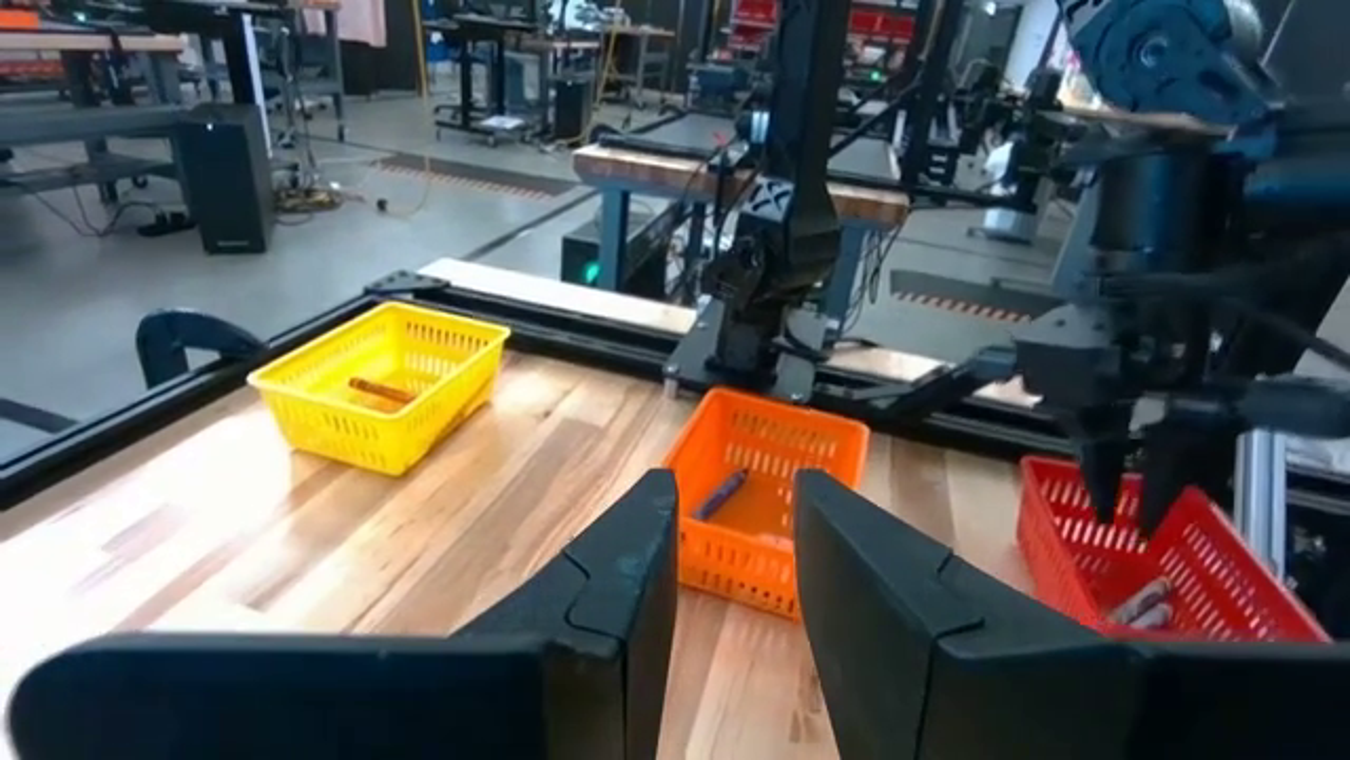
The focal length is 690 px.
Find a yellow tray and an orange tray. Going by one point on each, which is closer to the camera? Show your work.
Yellow tray: pixel (414, 349), depth: about 56.3 cm
Orange tray: pixel (751, 433), depth: about 48.7 cm
Comparison: 48.7 < 56.3
Closer to the camera: orange tray
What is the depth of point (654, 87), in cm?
567.0
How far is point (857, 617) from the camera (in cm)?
7.7
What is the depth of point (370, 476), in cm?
45.1
